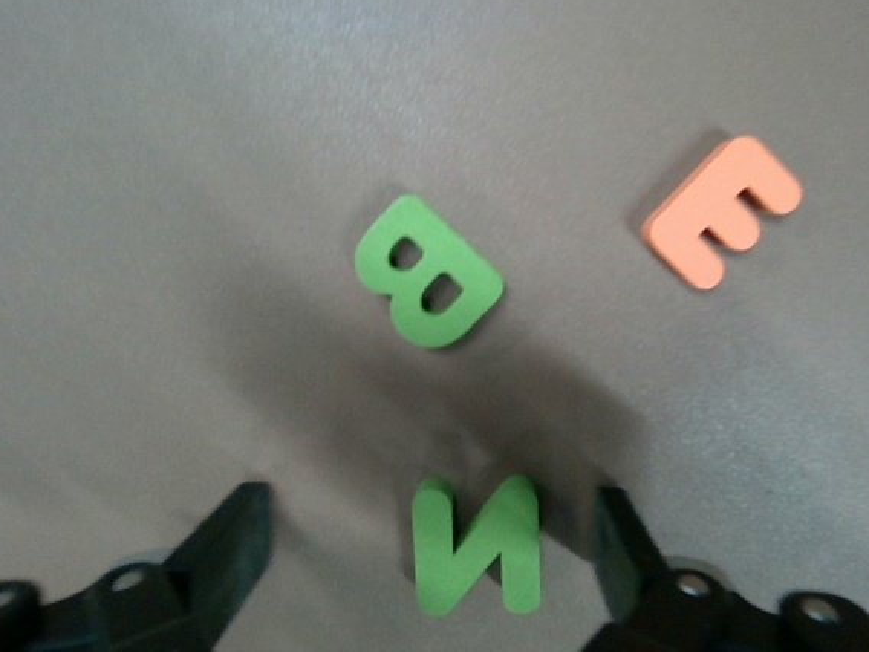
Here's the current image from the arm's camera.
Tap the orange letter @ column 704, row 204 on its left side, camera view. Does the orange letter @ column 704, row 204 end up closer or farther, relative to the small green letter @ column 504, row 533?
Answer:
farther
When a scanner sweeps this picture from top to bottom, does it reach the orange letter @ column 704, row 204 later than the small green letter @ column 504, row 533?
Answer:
no
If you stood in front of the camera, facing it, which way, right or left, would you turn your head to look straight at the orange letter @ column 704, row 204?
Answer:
left
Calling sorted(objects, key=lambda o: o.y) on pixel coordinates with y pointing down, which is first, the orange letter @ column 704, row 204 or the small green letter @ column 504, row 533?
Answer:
the orange letter
